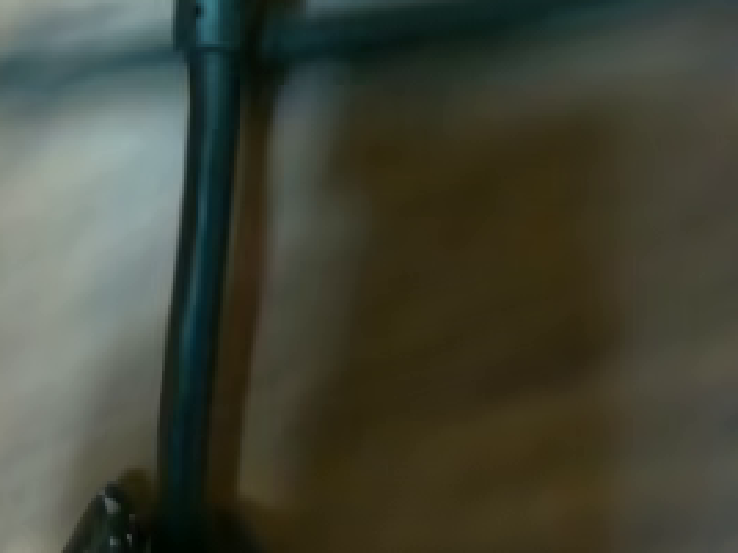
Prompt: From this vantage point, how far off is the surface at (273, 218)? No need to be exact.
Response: 9 cm

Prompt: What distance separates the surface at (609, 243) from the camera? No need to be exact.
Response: 9 cm

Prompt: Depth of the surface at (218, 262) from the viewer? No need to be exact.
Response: 9 cm

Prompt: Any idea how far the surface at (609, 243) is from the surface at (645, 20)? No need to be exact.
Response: 2 cm

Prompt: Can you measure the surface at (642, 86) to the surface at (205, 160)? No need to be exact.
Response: 4 cm

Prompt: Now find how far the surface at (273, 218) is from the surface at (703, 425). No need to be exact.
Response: 5 cm

